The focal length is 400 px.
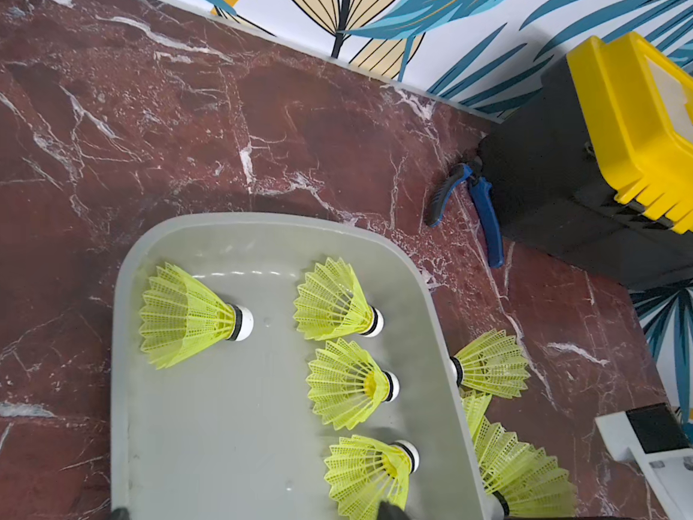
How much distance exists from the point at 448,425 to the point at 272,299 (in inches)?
6.61

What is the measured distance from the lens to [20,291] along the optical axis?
0.224m

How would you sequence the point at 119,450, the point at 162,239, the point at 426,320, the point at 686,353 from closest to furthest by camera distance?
1. the point at 119,450
2. the point at 162,239
3. the point at 426,320
4. the point at 686,353

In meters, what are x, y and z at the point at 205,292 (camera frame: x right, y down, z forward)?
(-0.094, 0.020, 0.254)

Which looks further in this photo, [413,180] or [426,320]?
[413,180]

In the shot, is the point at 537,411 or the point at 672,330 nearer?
the point at 537,411

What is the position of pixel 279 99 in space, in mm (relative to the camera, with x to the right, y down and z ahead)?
(-75, -158, 436)

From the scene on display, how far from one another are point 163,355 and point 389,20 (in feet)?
1.541

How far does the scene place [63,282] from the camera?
0.242 m

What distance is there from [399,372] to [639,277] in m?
0.500

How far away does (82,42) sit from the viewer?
319 millimetres

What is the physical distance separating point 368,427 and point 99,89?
13.87 inches

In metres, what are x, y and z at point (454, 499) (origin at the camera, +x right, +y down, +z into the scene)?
(0.080, 0.175, 0.326)

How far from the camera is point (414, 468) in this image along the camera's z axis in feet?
1.095

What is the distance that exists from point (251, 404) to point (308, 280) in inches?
4.35

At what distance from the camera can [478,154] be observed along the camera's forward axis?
2.060 ft

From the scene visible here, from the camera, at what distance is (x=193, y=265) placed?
287 mm

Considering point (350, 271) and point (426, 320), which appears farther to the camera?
point (426, 320)

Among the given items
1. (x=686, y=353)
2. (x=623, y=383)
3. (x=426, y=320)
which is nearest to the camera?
(x=426, y=320)

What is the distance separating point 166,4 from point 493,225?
439 mm

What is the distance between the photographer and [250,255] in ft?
1.027

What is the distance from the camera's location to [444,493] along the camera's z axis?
0.332m

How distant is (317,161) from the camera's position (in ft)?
1.434
